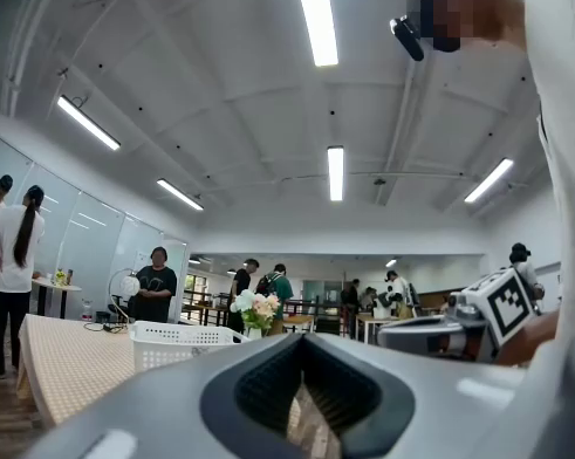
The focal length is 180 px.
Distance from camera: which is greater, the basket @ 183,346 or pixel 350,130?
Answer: Pixel 350,130
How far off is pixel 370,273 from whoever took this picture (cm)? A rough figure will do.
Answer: 455 cm
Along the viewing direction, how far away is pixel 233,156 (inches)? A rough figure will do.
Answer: 138 in
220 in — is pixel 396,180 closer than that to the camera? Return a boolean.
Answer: True
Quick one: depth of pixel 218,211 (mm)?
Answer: 5064 mm
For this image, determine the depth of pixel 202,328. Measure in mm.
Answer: 605 mm
